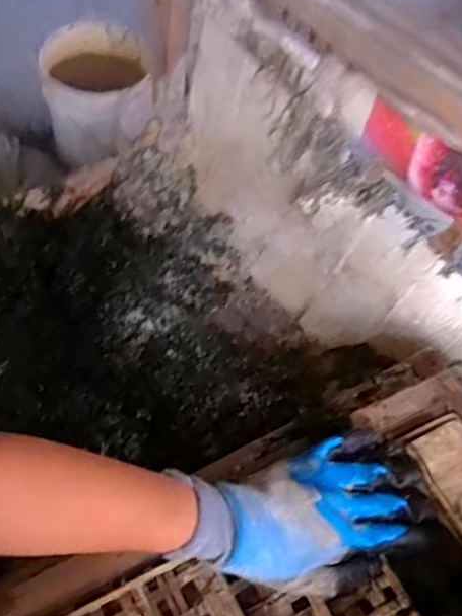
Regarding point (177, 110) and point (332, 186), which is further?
point (177, 110)

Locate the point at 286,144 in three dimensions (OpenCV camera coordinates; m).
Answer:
(0.065, -0.196, 0.739)

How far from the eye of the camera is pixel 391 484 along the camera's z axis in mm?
491

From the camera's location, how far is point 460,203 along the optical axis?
2.148 ft

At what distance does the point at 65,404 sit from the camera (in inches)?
24.84

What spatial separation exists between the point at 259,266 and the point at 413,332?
238 millimetres

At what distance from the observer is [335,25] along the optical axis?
0.65 m

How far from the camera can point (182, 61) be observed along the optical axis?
0.81 metres

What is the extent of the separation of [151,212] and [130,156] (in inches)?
3.97

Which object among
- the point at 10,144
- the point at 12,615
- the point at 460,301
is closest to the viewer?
the point at 12,615

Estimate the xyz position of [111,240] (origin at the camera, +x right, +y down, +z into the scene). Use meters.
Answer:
(-0.149, -0.084, 0.729)

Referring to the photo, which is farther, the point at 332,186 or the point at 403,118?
the point at 332,186

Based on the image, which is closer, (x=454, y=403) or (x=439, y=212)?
(x=454, y=403)

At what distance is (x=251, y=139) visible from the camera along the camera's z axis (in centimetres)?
78.8

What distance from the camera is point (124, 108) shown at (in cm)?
155.3

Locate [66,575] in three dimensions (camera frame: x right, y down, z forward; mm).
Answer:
(-132, 215, 462)

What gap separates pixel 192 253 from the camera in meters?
0.85

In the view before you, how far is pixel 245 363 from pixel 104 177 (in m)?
0.37

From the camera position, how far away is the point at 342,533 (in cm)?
44.8

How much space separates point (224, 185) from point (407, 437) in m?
0.47

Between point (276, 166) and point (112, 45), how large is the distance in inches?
42.63

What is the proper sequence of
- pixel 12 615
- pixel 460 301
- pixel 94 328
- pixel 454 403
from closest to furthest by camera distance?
pixel 12 615
pixel 454 403
pixel 460 301
pixel 94 328

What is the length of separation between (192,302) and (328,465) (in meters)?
0.36
